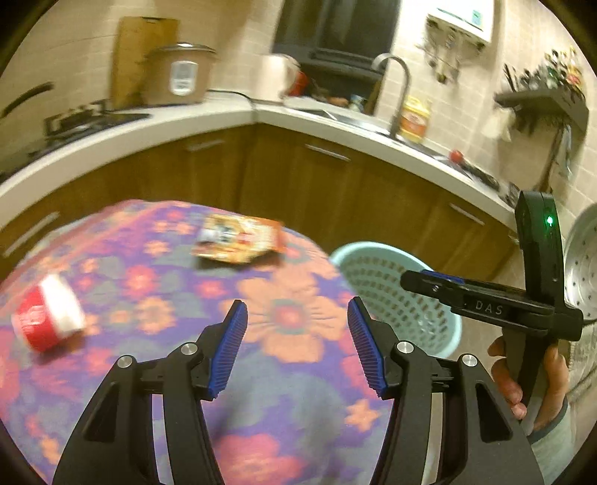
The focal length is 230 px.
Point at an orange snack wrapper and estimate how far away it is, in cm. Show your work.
Position in the image: (238, 239)
Opposite edges: (198, 235), (284, 245)
Apparent size = √((284 − 198)² + (245 − 235)²) = 87 px
Real size ≈ 10.6 cm
Distance from the camera = focal length × real size / apparent size = 230 × 10.6 / 87 = 28.0 cm
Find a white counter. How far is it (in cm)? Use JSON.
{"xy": [149, 130], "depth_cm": 35.4}
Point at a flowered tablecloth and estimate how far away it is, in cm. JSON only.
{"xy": [178, 295], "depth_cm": 21.0}
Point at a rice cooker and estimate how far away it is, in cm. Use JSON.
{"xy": [178, 74], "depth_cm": 51.0}
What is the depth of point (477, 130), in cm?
79.5
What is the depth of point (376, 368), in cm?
7.0
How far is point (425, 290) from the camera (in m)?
0.17
